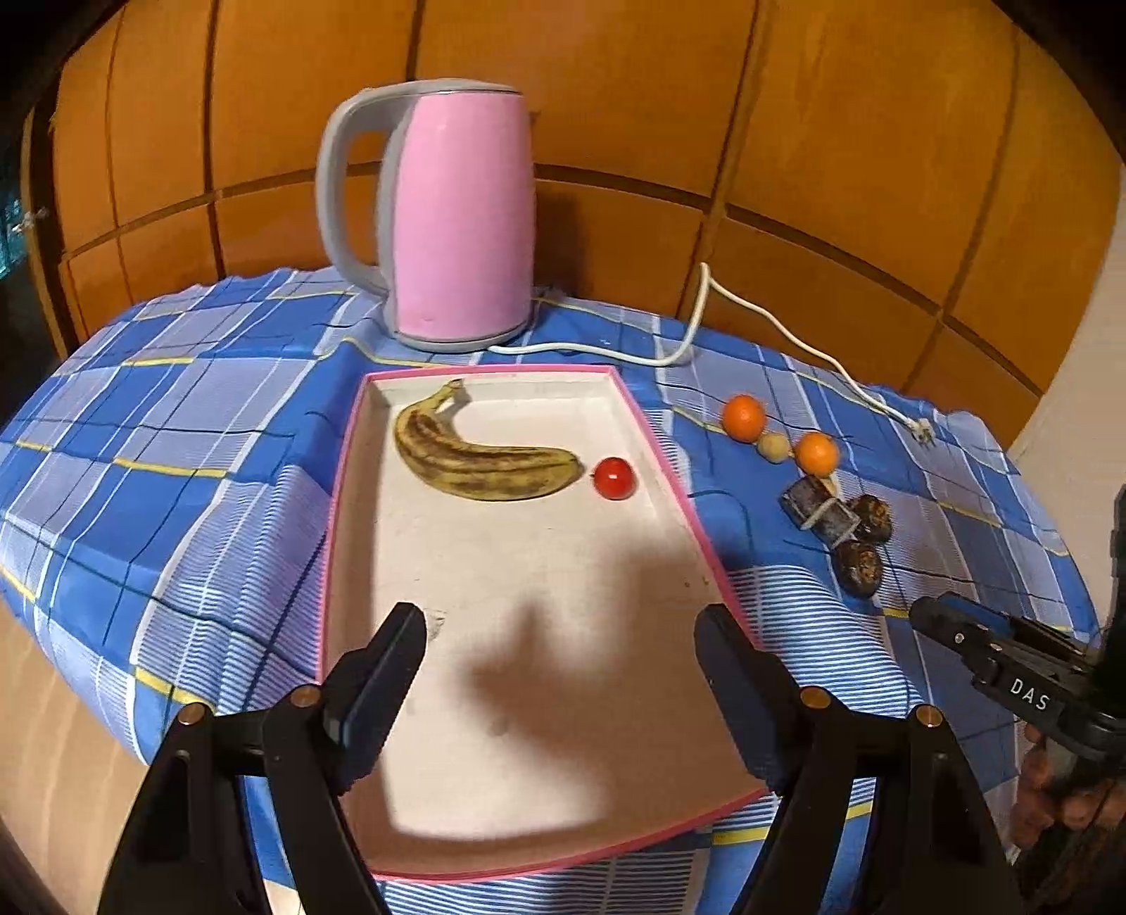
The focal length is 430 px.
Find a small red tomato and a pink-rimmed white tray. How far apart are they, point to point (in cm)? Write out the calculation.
Small red tomato: pixel (616, 481), depth: about 25.1 cm
Pink-rimmed white tray: pixel (557, 732), depth: about 16.7 cm
Gap across the image: about 11.5 cm
Depth gap = 25.1 - 16.7 = 8.4 cm
Straight-line distance = sqrt(gap across the image^2 + depth gap^2) = sqrt(11.5^2 + 8.4^2) = 14.2 cm
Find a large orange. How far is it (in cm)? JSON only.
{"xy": [744, 417], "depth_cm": 32.2}
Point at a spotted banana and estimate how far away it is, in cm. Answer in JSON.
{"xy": [463, 468], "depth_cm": 23.4}
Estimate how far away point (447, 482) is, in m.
0.236
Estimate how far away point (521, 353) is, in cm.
36.8
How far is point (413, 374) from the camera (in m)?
0.290
